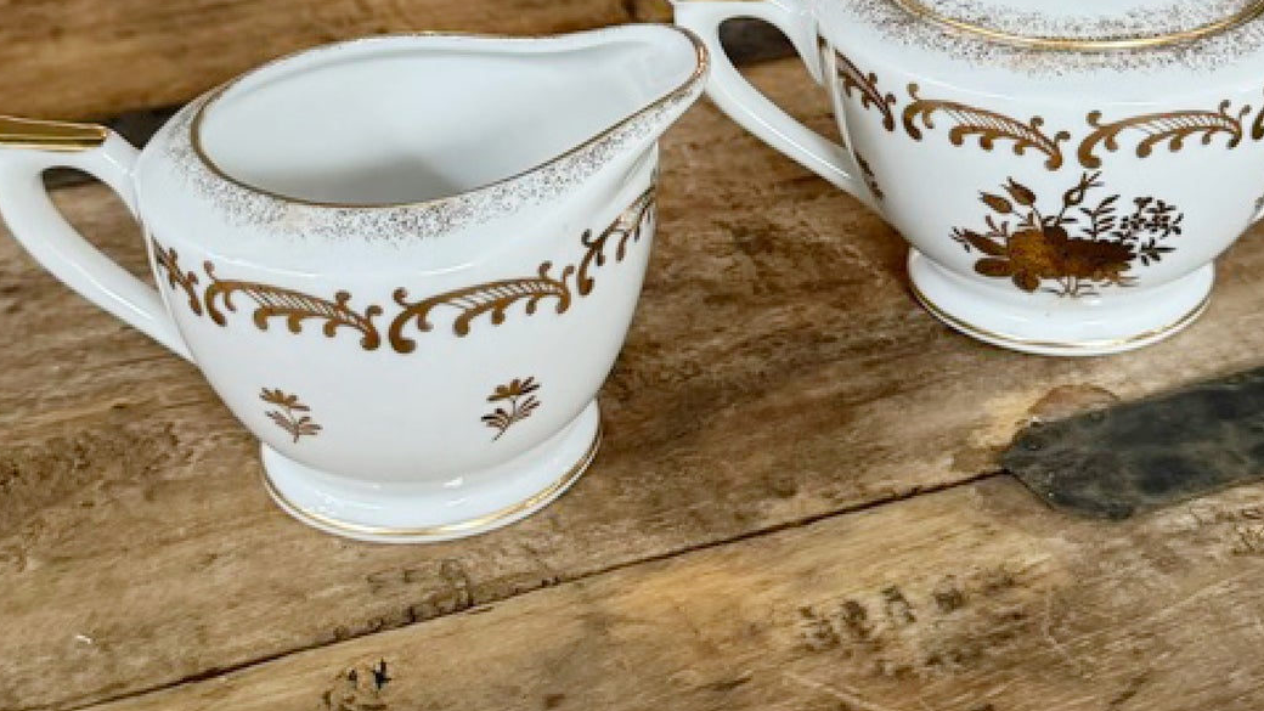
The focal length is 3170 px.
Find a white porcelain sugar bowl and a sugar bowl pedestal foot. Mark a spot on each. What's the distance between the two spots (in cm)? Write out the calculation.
White porcelain sugar bowl: at (1082, 95), depth ≈ 67.1 cm
Sugar bowl pedestal foot: at (1057, 315), depth ≈ 72.2 cm
Gap in the image plane ≈ 4.9 cm
Depth gap = 72.2 - 67.1 = 5.1 cm
Distance = √(gap in the image plane² + depth gap²) = √(4.9² + 5.1²) = 7.1 cm
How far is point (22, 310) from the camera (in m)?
0.75
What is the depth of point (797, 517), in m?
0.67
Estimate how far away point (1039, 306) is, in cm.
72.1
